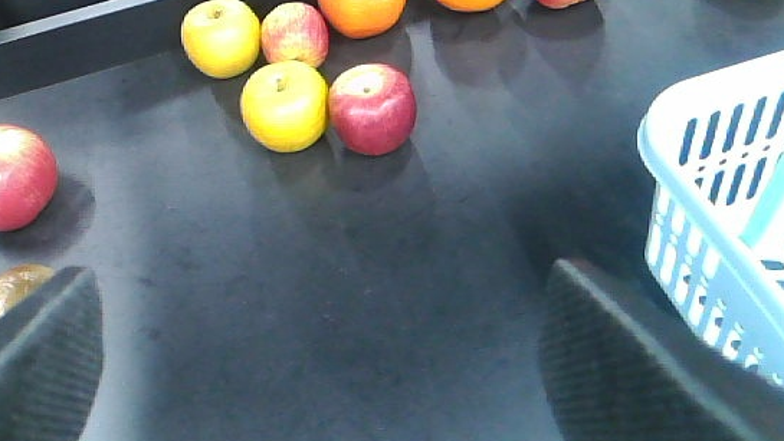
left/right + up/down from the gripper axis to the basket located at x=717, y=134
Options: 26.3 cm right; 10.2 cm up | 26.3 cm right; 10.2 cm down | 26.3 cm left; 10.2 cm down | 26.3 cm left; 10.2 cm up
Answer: 26.3 cm right; 10.2 cm down
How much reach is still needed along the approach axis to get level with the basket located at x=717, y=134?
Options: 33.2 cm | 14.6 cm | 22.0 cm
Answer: 33.2 cm
